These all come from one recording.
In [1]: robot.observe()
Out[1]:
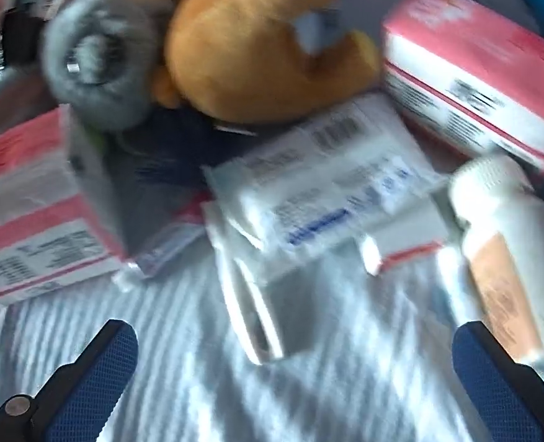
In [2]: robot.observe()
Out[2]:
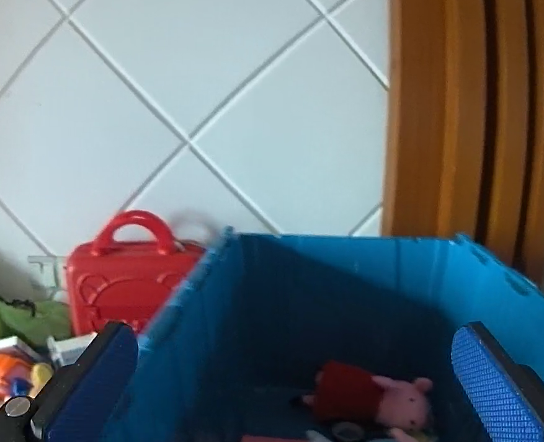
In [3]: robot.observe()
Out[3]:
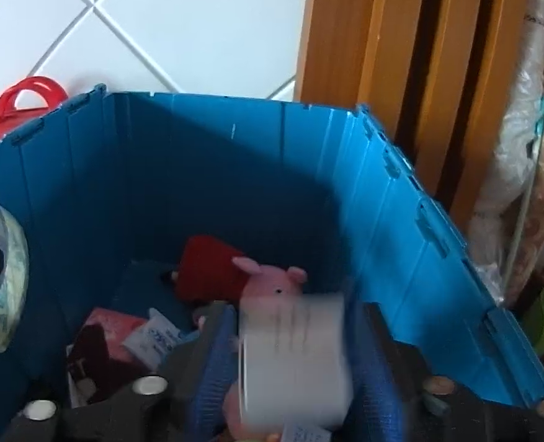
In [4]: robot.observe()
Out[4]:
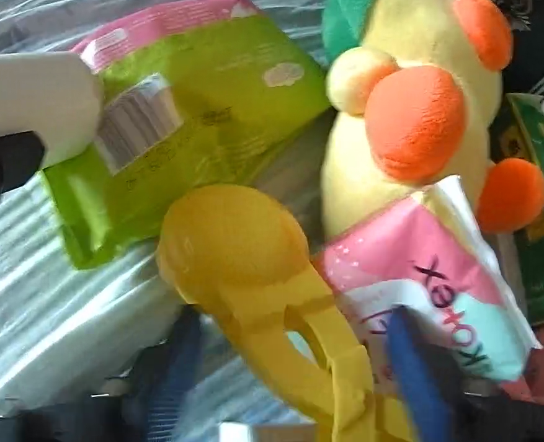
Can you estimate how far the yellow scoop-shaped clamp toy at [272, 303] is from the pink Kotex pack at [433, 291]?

50 mm

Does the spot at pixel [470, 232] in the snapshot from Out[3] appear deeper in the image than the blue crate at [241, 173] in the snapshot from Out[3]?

yes

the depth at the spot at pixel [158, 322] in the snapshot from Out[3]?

430 mm

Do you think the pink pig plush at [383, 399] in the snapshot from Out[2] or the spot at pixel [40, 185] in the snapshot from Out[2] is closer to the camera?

the pink pig plush at [383, 399] in the snapshot from Out[2]

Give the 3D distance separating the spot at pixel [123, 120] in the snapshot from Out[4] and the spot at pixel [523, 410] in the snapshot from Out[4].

151 mm

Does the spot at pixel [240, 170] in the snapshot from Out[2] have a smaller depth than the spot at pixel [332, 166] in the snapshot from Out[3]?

no

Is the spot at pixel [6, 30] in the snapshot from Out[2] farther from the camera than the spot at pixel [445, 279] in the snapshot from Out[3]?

yes

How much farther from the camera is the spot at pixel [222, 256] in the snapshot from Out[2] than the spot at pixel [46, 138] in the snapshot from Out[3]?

145 mm

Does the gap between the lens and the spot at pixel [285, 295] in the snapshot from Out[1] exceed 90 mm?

yes

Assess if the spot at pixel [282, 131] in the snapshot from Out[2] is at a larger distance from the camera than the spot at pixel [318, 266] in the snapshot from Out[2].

yes

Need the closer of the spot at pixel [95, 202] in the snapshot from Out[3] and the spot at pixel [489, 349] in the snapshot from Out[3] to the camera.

the spot at pixel [489, 349] in the snapshot from Out[3]

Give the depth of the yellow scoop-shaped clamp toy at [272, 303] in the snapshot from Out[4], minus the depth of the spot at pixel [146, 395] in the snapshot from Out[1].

-85 mm

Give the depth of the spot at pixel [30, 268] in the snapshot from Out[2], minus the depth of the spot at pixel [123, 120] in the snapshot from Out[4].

652 mm

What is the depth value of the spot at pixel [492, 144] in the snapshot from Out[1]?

172 mm

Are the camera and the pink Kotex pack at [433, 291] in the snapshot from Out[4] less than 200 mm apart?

yes

